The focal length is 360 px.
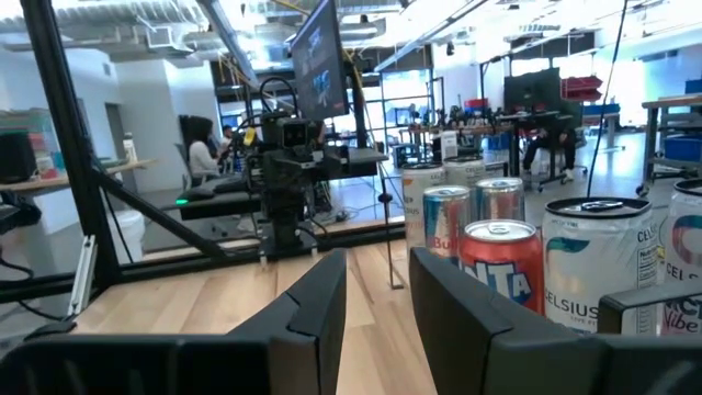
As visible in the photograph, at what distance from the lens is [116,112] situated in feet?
15.987

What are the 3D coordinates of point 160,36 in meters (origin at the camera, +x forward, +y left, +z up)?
(4.740, 2.529, 2.203)

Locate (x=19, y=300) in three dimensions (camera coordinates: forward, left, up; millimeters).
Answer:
(684, 640, -194)

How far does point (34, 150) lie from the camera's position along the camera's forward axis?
195.5 cm

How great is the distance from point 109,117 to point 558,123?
19.335 feet

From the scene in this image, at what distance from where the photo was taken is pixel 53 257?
2.262m

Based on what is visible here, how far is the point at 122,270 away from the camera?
735mm

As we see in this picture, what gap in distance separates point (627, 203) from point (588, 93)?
508.2cm

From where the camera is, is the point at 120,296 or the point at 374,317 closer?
the point at 374,317

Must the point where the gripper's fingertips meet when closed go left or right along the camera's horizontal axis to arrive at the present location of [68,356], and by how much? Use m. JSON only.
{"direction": "left", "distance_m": 0.039}

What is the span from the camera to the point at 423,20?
5166mm

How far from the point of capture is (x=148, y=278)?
718mm

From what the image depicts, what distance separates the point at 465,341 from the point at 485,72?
5883 mm

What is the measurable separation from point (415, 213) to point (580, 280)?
0.248 metres

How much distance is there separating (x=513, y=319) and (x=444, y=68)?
5858mm

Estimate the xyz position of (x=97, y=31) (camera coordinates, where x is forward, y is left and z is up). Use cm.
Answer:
(441.9, 316.3, 212.7)

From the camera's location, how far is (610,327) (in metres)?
0.204

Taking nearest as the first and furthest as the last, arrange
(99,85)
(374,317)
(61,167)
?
(374,317) → (61,167) → (99,85)

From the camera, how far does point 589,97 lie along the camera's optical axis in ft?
14.144

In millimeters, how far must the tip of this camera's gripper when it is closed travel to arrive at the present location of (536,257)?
197

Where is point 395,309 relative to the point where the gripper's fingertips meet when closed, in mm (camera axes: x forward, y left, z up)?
(397, -57, -138)

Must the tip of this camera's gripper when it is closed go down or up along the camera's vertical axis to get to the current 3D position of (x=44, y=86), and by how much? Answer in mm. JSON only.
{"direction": "up", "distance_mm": 221}

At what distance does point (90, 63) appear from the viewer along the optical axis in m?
4.695

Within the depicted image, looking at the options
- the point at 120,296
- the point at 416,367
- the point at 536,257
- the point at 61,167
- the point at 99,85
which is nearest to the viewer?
the point at 536,257

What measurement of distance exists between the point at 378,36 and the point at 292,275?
5.289 m

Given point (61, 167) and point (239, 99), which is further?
point (239, 99)

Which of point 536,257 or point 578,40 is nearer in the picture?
point 536,257
